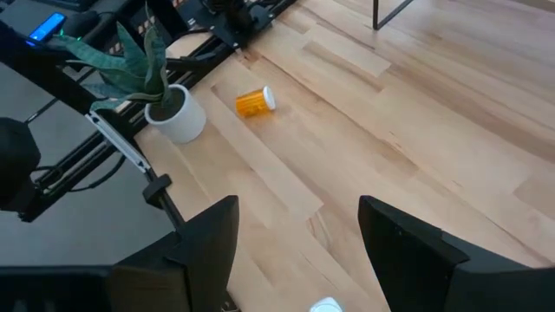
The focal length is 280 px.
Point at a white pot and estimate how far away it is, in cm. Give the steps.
Pixel: (178, 117)
Opposite edges: (161, 130), (195, 99)
Apparent span = √((195 - 161)² + (130 - 99)²) = 46 px
Real span ≈ 8.7 cm
Distance from the camera = focal length · real span / apparent span = 280 · 8.7 / 46 = 53.0 cm
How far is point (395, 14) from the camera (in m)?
0.569
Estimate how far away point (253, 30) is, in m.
0.640
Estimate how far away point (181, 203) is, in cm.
51.1
